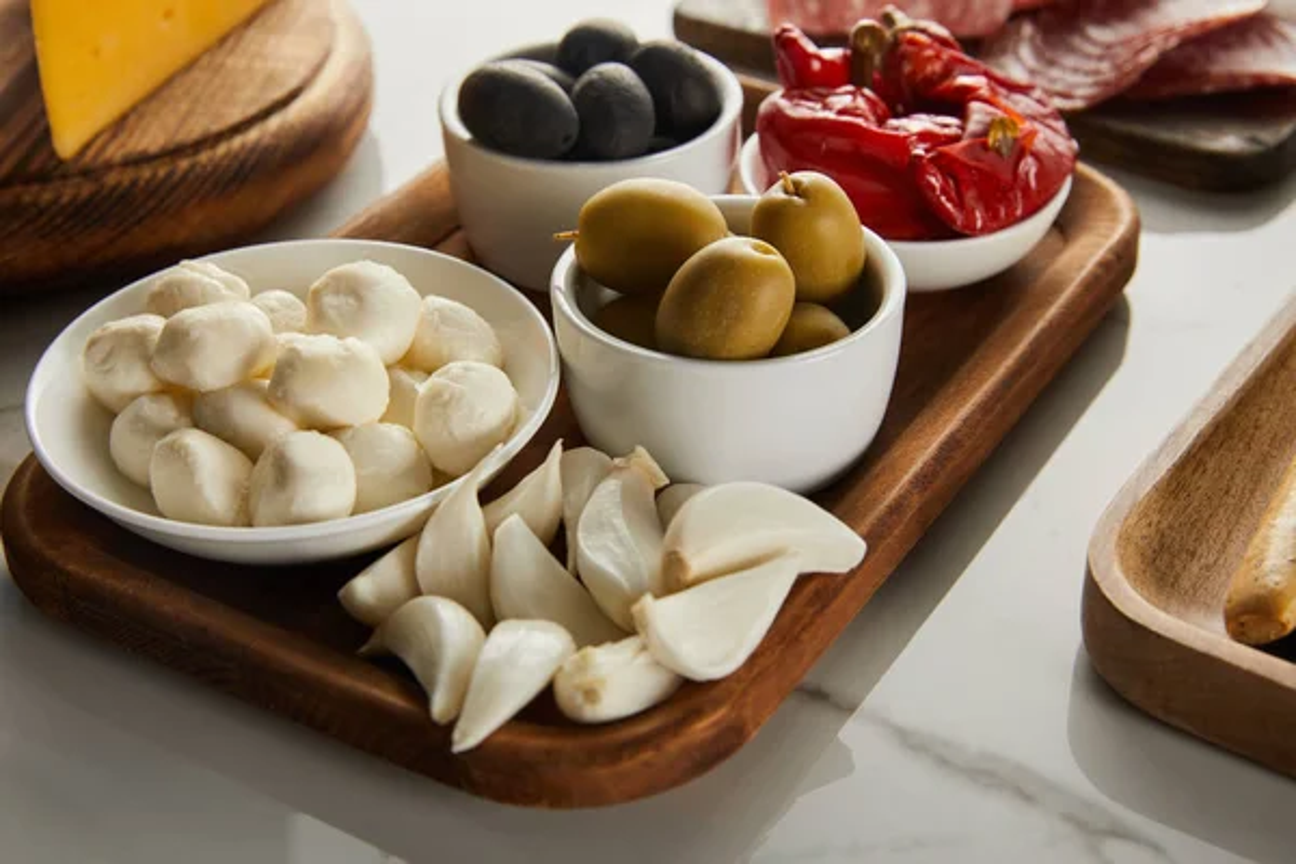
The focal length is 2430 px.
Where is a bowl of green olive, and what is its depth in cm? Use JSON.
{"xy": [729, 329], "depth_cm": 48.1}
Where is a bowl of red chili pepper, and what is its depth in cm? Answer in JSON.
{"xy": [919, 147], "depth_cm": 56.3}
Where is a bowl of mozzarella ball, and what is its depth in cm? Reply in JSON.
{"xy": [290, 396], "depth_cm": 48.3}
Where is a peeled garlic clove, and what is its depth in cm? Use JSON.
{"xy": [754, 534], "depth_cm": 47.0}
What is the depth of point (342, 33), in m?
0.664
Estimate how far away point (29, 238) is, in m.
0.589
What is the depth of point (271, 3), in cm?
67.5
